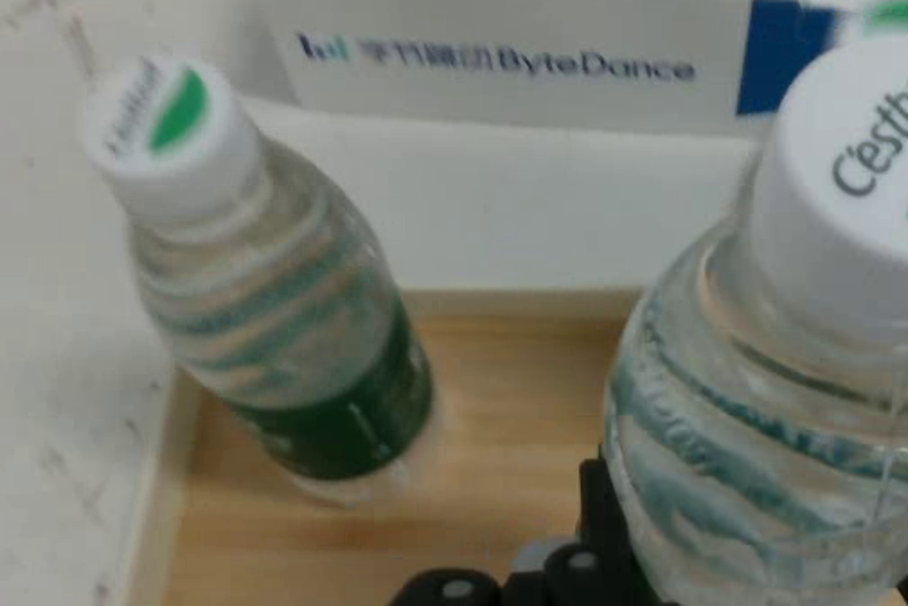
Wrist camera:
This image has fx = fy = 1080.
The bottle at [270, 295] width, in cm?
The bottle at [270, 295] is approximately 5.8 cm in width.

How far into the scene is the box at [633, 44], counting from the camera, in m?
From where the picture was taken, the box at [633, 44] is about 0.397 m away.

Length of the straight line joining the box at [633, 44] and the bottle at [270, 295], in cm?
The distance separating the box at [633, 44] and the bottle at [270, 295] is roughly 20.0 cm.

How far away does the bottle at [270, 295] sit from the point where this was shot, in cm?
The z-distance from the camera to the bottle at [270, 295] is 25.3 cm.

